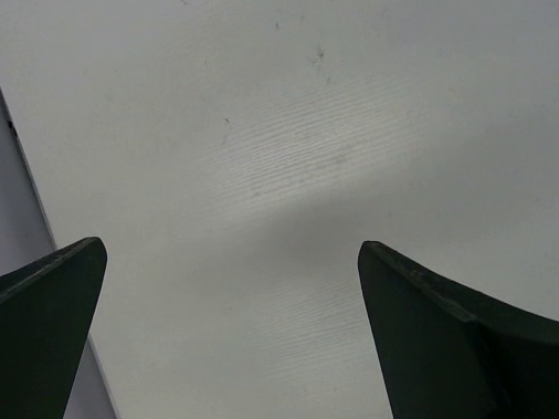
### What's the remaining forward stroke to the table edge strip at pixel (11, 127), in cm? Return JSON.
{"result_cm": 25.4}

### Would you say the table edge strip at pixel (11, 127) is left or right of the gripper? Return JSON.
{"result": "left"}

